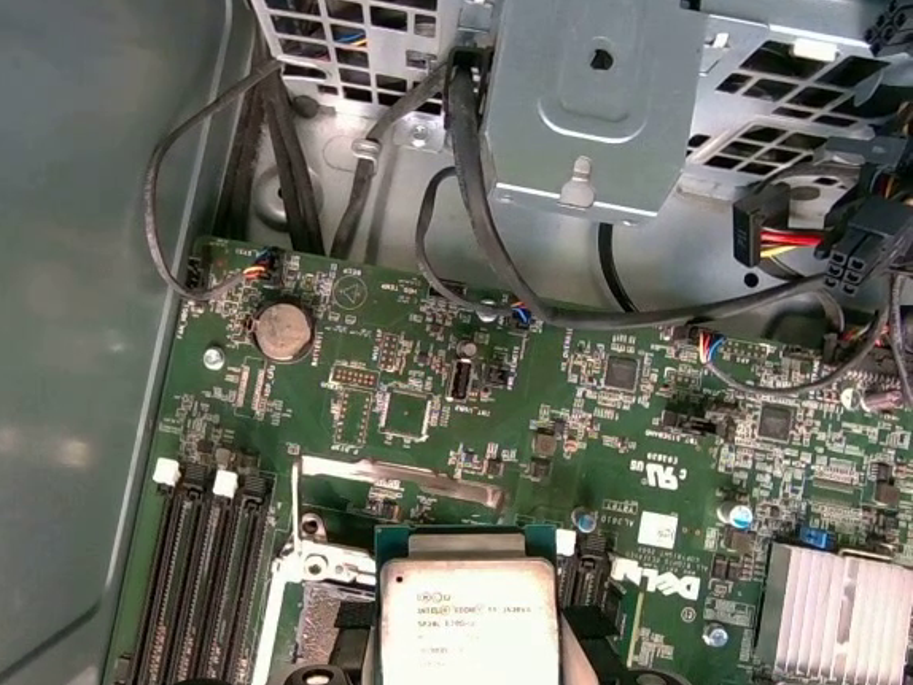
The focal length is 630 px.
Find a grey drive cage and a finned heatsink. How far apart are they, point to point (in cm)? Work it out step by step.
Grey drive cage: pixel (595, 72), depth ≈ 15.0 cm
Finned heatsink: pixel (835, 611), depth ≈ 21.1 cm
Difference in the image plane ≈ 18.5 cm
Depth difference = 21.1 − 15.0 = 6.1 cm
Straight-line distance = √(difference in the image plane² + depth difference²) = √(18.5² + 6.1²) = 19.5 cm
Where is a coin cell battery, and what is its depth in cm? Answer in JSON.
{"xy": [280, 332], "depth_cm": 22.3}
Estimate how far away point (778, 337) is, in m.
0.24
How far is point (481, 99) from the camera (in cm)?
16.9
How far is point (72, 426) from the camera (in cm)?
17.5
